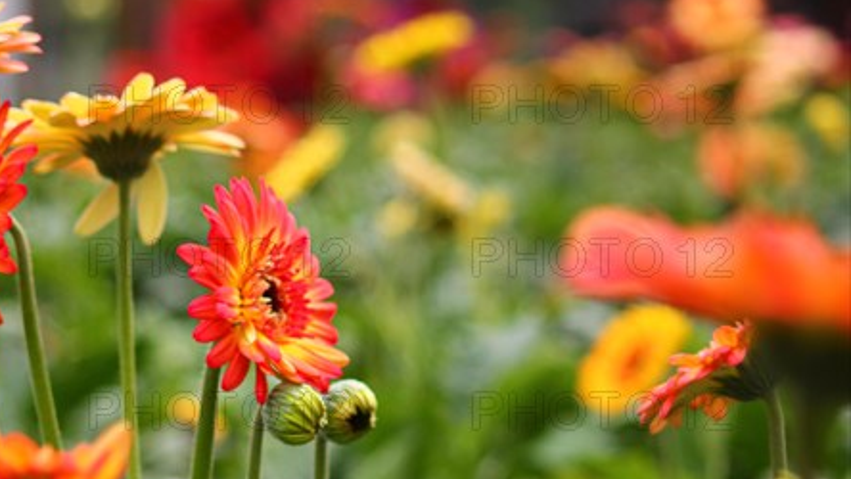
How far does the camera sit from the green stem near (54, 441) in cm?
82.6 centimetres, roughly.
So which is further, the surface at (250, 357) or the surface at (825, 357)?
The farther one is the surface at (250, 357).
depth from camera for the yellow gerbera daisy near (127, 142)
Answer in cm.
85.1 centimetres from the camera.
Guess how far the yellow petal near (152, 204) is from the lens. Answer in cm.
88.7 centimetres.
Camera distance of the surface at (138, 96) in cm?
Depth: 81.9 centimetres.
